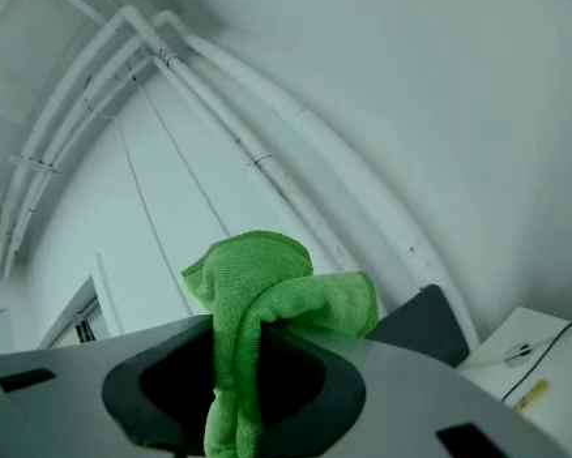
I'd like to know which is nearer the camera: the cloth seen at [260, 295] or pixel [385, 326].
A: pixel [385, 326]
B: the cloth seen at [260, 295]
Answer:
B
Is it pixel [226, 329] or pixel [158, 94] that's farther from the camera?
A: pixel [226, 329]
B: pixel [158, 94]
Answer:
B
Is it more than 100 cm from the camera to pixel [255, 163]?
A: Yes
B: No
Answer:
B
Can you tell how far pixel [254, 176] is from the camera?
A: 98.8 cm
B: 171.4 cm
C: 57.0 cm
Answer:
C
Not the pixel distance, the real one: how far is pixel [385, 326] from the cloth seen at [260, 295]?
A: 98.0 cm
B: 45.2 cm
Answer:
B
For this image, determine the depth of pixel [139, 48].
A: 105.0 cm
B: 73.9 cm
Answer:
B
